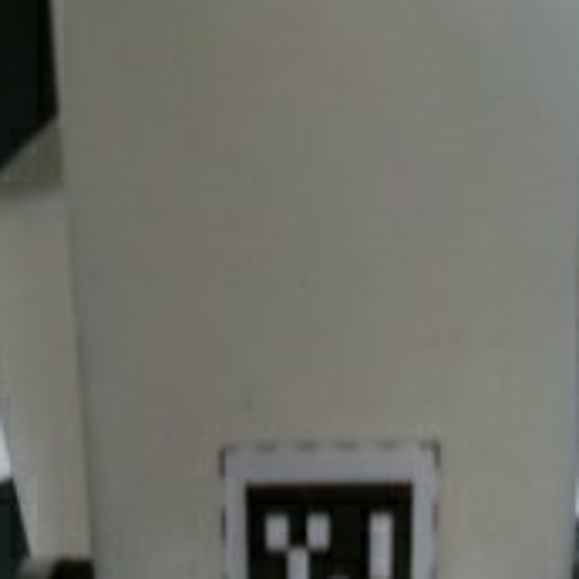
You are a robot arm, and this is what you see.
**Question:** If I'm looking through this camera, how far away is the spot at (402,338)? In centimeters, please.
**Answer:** roughly 6.9 cm

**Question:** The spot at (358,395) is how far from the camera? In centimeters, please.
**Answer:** roughly 6.9 cm

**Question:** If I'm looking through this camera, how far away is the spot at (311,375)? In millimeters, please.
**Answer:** roughly 69 mm

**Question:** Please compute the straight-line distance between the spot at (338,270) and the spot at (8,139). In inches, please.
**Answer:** roughly 7.9 in

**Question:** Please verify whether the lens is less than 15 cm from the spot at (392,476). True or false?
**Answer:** true

